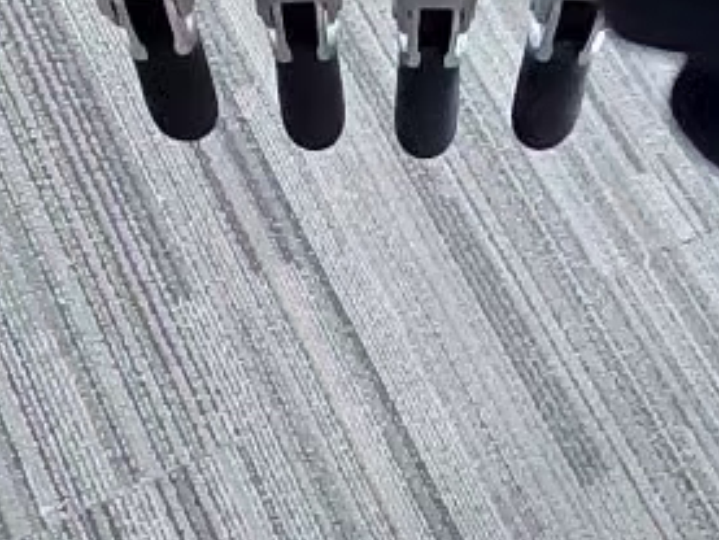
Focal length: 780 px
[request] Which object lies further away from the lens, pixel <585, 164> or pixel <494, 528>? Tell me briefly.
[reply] Looks like pixel <585, 164>.
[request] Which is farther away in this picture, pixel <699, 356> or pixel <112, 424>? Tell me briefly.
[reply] Pixel <699, 356>, by depth.
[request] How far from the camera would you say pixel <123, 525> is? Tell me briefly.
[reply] 16.1 in.
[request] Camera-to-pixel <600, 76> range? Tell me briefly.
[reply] Depth: 28.6 in.
